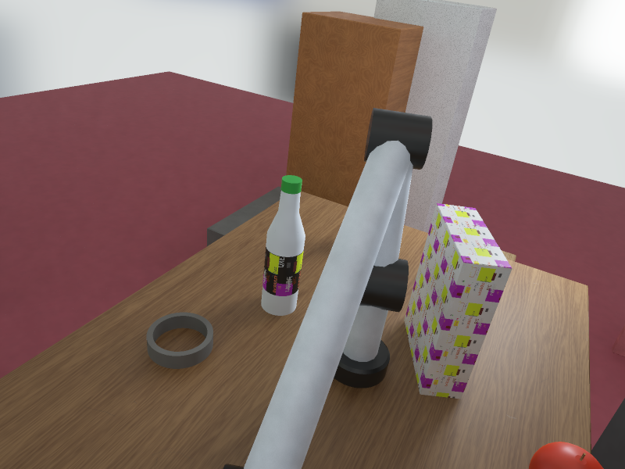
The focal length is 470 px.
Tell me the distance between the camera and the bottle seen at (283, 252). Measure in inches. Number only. 28.2
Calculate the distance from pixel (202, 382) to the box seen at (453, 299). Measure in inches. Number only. 13.7
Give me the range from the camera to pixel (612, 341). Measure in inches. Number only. 92.6
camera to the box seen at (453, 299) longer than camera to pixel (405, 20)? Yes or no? No
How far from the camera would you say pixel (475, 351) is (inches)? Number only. 24.5
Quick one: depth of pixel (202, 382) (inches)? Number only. 25.0
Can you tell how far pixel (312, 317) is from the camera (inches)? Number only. 19.8
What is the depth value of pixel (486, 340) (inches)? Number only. 30.9
